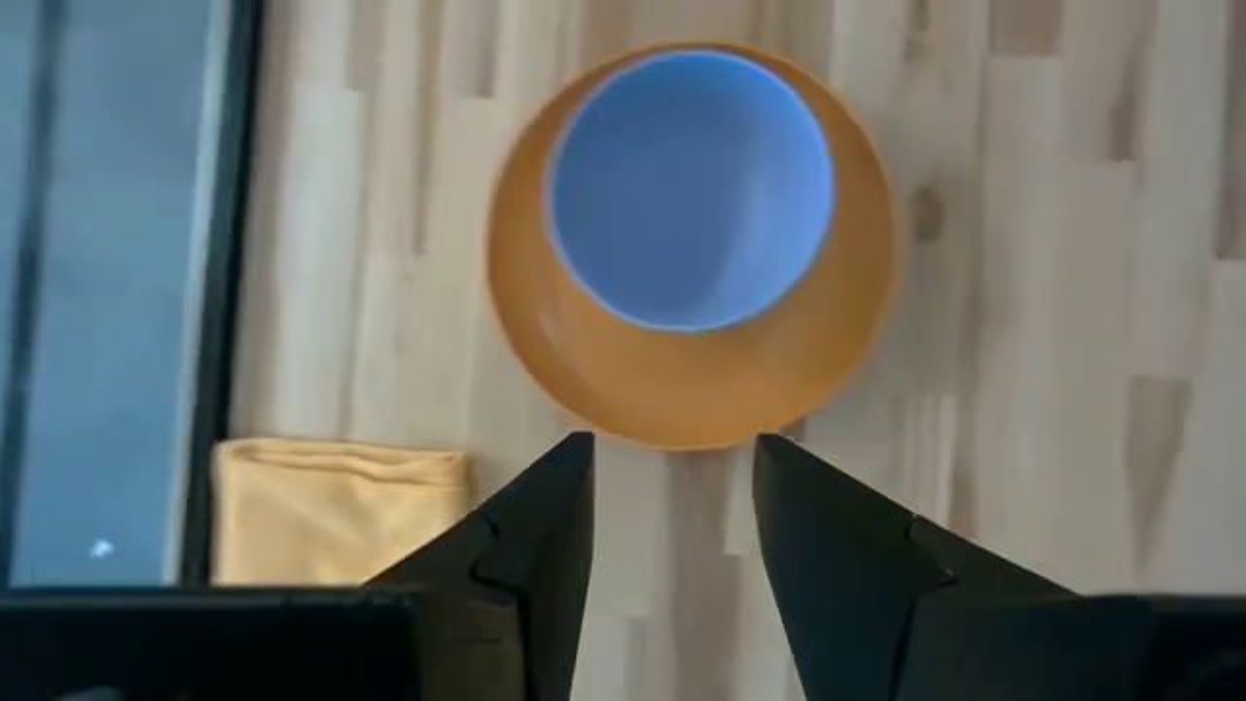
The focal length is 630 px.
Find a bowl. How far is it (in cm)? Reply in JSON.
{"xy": [690, 168], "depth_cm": 37.6}
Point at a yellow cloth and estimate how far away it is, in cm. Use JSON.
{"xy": [331, 507], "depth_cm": 42.4}
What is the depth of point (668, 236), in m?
0.376
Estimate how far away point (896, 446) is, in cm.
38.9
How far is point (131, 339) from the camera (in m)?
0.478
